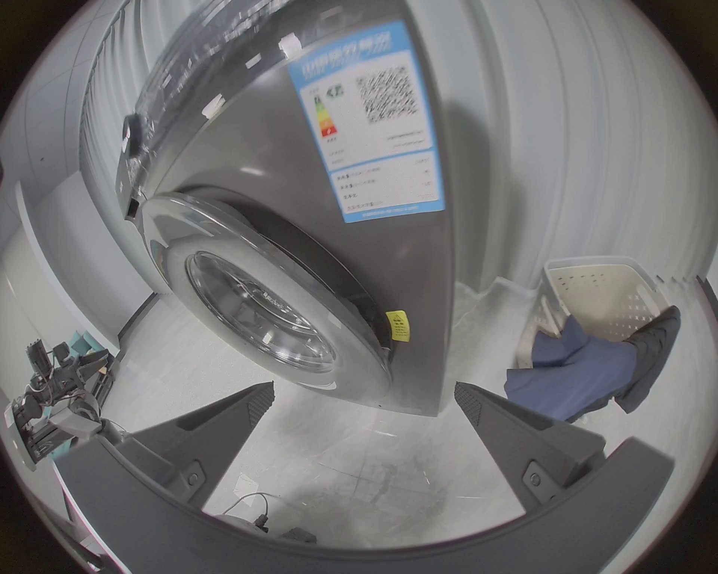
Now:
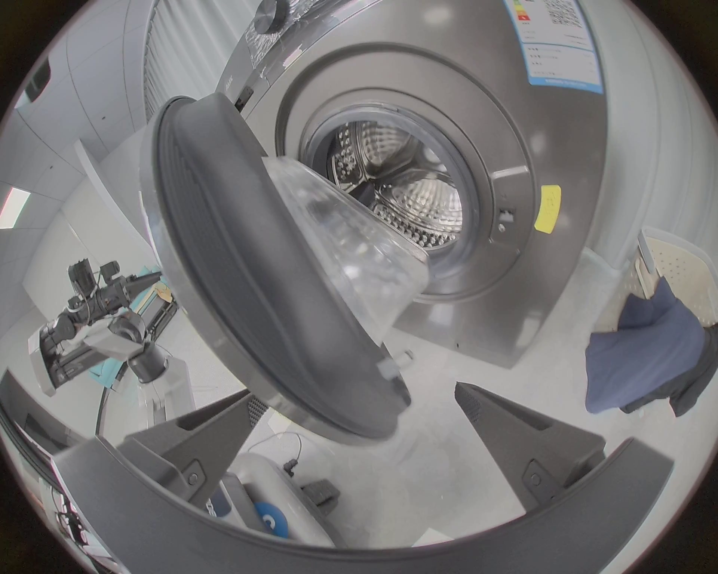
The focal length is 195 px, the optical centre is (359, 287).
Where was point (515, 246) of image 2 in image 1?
[384, 349]
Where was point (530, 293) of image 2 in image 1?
[416, 376]
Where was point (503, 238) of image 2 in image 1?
[372, 344]
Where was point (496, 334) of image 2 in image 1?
[406, 398]
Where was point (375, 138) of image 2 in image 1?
hidden
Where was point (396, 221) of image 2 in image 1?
hidden
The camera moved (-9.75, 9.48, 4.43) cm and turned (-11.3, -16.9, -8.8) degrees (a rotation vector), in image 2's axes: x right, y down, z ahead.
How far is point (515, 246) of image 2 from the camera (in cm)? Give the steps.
In image 1: (384, 349)
Lens distortion: too large to triangulate
Depth by eye: about 20.2 cm
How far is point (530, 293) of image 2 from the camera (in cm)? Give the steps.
In image 1: (416, 376)
Lens distortion: too large to triangulate
Depth by eye: about 22.8 cm
